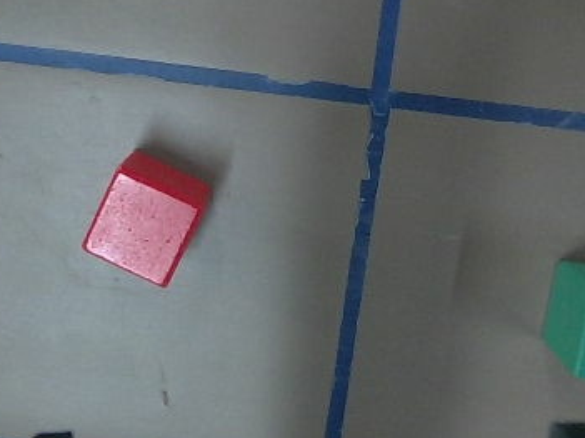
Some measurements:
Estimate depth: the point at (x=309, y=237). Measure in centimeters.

44.4

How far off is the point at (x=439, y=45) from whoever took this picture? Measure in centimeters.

41.9

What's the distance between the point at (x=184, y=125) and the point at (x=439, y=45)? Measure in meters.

0.146

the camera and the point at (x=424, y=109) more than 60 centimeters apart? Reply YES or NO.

NO.

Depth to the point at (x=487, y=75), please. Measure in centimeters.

42.4

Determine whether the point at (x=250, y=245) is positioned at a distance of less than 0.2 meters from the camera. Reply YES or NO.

NO.

